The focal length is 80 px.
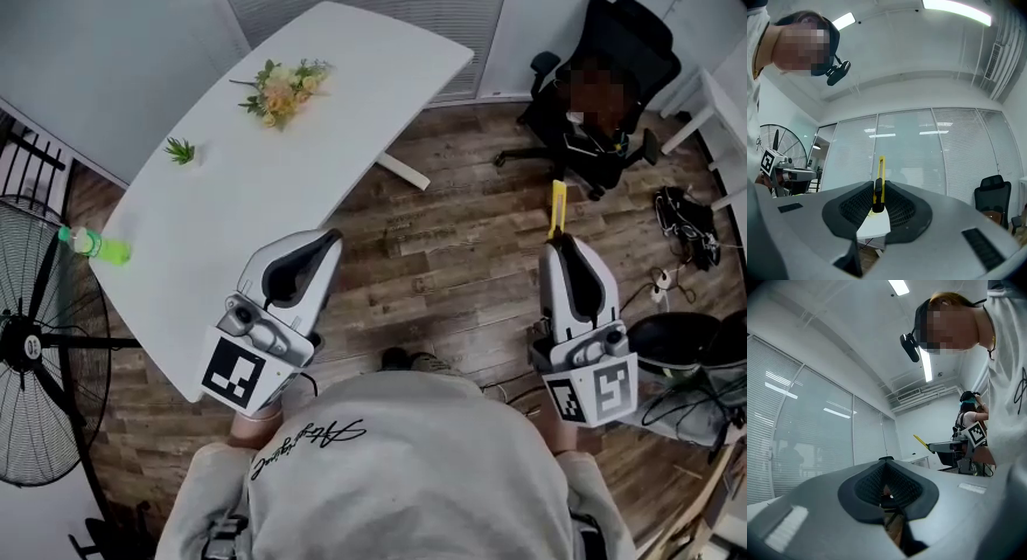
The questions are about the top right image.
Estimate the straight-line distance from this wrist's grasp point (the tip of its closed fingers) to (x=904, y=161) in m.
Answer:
1.15

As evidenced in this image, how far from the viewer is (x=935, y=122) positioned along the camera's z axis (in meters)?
1.33

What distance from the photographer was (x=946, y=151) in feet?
3.61

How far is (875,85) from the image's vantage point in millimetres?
2208

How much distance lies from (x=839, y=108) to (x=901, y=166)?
7.581 feet

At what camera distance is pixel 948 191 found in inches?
34.05

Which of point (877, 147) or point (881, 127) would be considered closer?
point (877, 147)

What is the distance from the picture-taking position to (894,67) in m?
1.61

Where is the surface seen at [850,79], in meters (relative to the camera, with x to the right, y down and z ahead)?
(-0.929, -1.605, 1.770)

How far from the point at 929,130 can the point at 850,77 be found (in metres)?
2.17

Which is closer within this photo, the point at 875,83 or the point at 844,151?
the point at 844,151

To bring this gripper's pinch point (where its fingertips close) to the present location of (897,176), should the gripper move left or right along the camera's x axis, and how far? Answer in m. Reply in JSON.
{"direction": "right", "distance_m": 0.172}

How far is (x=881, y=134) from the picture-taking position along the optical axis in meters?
1.47

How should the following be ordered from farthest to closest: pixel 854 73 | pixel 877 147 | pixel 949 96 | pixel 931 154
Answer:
pixel 854 73, pixel 949 96, pixel 877 147, pixel 931 154

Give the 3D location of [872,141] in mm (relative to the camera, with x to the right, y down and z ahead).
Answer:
(-245, 24, 1441)

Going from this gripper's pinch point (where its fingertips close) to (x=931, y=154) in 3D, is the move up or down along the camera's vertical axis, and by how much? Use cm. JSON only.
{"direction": "down", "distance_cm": 15.0}

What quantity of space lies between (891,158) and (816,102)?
9.445 ft

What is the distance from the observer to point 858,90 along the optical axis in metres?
1.85

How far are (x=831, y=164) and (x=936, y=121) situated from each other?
214.4 cm

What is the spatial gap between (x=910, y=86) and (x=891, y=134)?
144.5 cm

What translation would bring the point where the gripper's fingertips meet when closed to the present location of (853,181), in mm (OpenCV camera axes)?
(-509, 626, 1079)

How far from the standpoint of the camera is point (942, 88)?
5.443 ft

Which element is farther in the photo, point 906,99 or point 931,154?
point 906,99

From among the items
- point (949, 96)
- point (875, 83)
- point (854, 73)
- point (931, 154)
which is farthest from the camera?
point (875, 83)

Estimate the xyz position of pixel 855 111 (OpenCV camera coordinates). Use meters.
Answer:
(-0.765, -0.697, 1.882)

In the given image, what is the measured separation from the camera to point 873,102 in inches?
74.12

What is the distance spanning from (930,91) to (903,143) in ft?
4.88
